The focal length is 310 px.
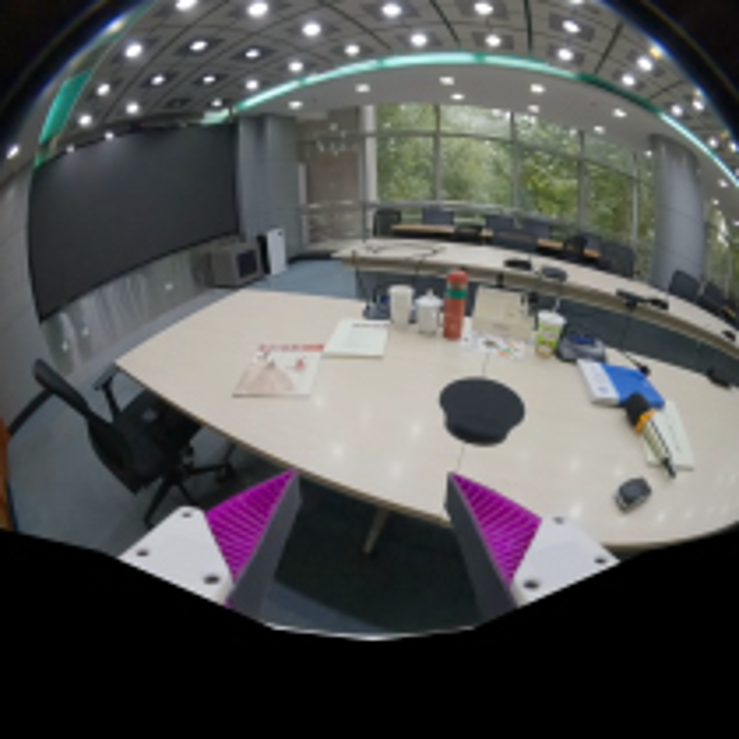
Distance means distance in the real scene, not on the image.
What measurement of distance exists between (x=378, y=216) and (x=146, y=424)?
4.71 meters

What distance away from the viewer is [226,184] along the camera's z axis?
3.89 m

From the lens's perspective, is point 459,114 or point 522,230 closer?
point 522,230

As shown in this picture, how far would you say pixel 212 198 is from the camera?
377.6 cm

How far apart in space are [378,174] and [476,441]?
5.80 meters

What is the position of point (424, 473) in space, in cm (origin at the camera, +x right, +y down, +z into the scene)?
(10.1, 19.3, 54.4)

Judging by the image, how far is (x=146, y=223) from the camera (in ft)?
9.74

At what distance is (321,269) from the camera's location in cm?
488.6

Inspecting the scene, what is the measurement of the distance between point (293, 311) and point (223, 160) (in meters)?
4.36

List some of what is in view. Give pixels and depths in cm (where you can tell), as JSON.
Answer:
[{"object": "small dark mouse", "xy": [631, 494]}, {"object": "large light table", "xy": [367, 427], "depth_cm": 65.9}]

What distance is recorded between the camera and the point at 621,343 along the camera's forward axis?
6.529 ft

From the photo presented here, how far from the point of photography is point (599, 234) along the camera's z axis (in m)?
4.02

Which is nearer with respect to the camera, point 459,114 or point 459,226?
point 459,226

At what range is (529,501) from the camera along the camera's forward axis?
0.46 metres

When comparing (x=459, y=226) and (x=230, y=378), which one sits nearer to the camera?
(x=230, y=378)

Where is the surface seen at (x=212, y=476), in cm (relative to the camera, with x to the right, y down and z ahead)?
(-83.5, 57.7, 142.0)

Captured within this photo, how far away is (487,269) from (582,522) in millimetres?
1846

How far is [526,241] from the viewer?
99.66 inches
